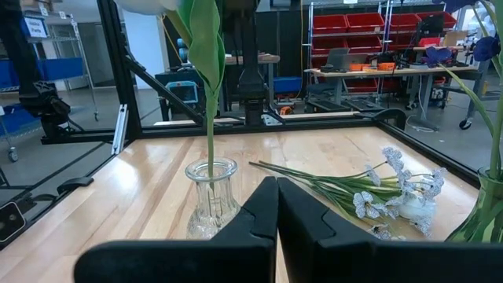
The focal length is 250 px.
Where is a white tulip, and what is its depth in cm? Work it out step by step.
Position in the image: (413, 209)
Edge pixels: (417, 197), (417, 217)
Apparent size = 217 − 197 = 20 px
True size ≈ 2.7 cm
Depth = focal length × true size / apparent size = 250 × 2.7 / 20 = 33.8 cm
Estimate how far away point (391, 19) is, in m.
3.487
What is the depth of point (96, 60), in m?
4.270
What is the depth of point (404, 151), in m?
0.573
